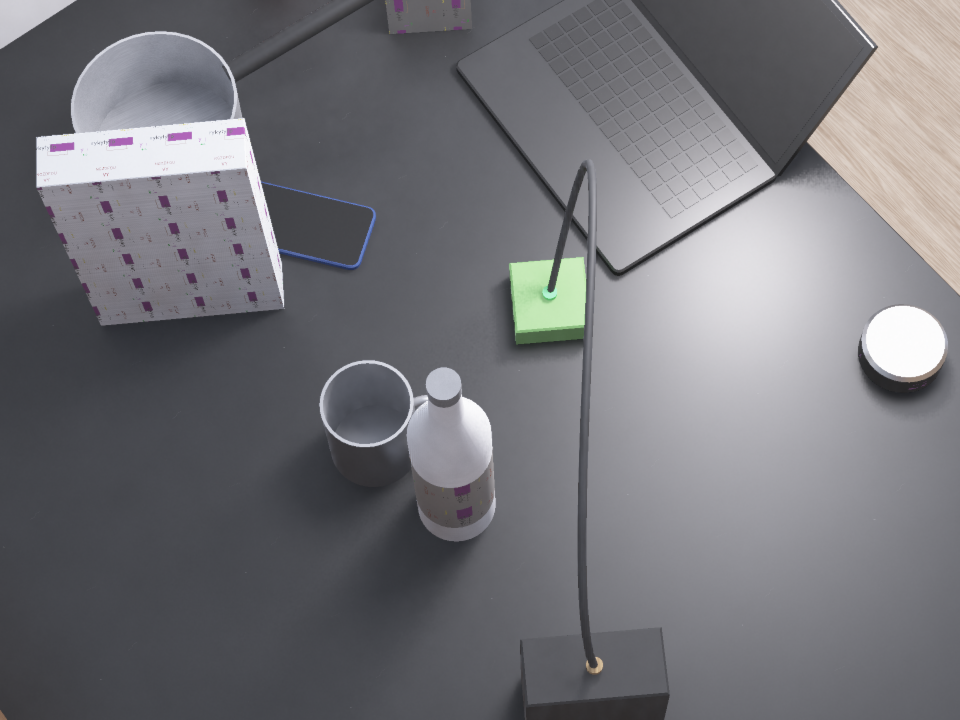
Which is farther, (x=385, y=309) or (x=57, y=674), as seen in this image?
(x=385, y=309)

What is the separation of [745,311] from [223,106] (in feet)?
1.96

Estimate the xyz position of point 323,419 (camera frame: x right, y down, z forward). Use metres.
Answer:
(-0.147, 0.056, 1.924)

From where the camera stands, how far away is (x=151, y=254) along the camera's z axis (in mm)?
1956

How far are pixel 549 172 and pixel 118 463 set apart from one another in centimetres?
53.5

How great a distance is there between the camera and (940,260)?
123.27 inches

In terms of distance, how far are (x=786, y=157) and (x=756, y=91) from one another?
7.6 cm

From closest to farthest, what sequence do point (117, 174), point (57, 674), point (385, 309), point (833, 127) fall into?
point (117, 174)
point (57, 674)
point (385, 309)
point (833, 127)

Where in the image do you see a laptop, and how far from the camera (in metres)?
(665, 104), 2.162 metres

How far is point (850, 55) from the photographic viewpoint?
201.9 centimetres

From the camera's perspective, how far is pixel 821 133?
10.585ft

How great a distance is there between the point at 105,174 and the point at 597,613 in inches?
24.33

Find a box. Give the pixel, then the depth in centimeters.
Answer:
(163, 220), 189.6 centimeters

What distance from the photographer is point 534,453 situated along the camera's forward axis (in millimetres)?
2020

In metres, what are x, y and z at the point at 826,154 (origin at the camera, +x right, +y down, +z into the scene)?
(0.544, -0.323, 3.211)

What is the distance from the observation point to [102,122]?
2.18m

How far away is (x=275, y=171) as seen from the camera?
7.074ft

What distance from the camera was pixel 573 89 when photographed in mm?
2172

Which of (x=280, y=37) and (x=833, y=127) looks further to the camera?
(x=833, y=127)
